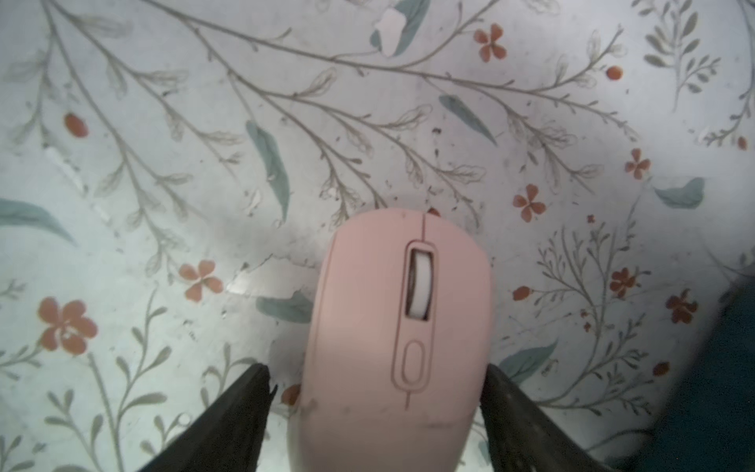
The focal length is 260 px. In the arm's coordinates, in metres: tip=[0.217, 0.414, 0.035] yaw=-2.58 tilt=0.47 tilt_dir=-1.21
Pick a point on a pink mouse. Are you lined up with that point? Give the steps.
Pink mouse: at (399, 345)
Where the gripper would land: (376, 382)
Offset right in the picture ≈ 0.004 m
Offset up in the picture ≈ 0.022 m
Picture right, in the arm's axes = (cos(yaw), sin(yaw)) = (cos(-2.58), sin(-2.58)) = (-0.846, -0.533)
Picture up, in the arm's axes = (-sin(yaw), cos(yaw)) = (0.533, -0.846)
Move = offset right × picture right + offset up × picture up = 0.004 × (-0.846, -0.533) + 0.022 × (0.533, -0.846) = (0.008, -0.021) m
Goal = tip + move = (0.217, 0.414) + (0.008, -0.021) = (0.225, 0.393) m
Length of the move = √(0.008² + (-0.021)²) = 0.022 m
Lined up (within 0.02 m)? 0.022 ≥ 0.02, so no
